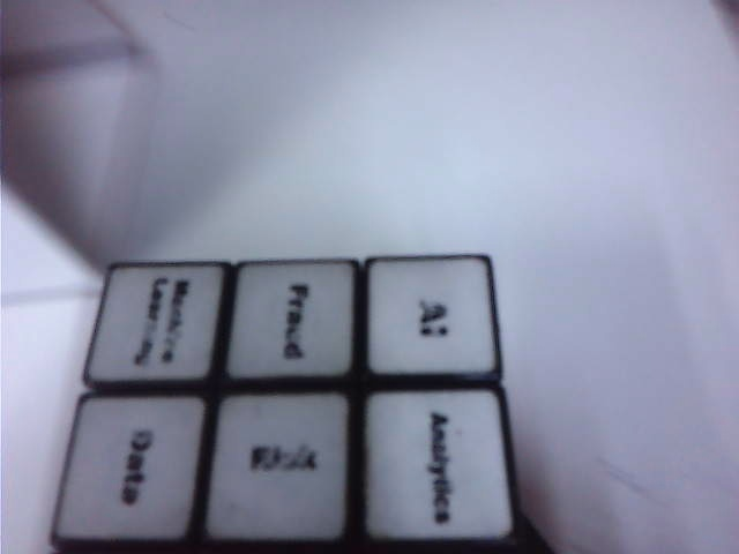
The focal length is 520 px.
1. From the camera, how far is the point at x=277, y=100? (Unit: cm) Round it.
18 cm.
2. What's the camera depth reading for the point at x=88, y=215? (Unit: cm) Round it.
18 cm.
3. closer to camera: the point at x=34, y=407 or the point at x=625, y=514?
The point at x=625, y=514.
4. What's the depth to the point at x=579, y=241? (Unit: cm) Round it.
14 cm.
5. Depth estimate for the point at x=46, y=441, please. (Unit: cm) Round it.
15 cm.
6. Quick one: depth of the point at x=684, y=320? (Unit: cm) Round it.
13 cm.
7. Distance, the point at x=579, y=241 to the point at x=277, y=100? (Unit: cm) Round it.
11 cm.
